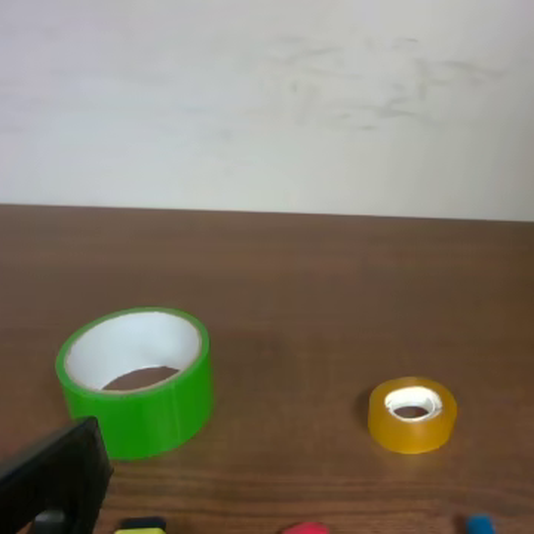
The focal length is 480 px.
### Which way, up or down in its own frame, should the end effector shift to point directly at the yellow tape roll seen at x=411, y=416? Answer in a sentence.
In the gripper frame, pointing straight at the yellow tape roll seen at x=411, y=416 requires the gripper to move down.

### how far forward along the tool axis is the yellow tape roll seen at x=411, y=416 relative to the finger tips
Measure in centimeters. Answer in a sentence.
In the pointing direction, the distance still to close between the jaws and the yellow tape roll seen at x=411, y=416 is 17.9 centimeters.

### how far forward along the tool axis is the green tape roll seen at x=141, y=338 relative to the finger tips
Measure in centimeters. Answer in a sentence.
In the pointing direction, the distance still to close between the jaws and the green tape roll seen at x=141, y=338 is 21.3 centimeters.

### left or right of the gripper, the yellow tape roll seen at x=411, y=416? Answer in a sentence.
For alignment with the yellow tape roll seen at x=411, y=416, the direction of travel is right.

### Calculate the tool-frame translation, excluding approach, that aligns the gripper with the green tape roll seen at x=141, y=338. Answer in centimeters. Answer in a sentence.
The in-plane displacement from the gripper axis to the green tape roll seen at x=141, y=338 amounts to 14.1 centimeters left and 11.6 centimeters down.

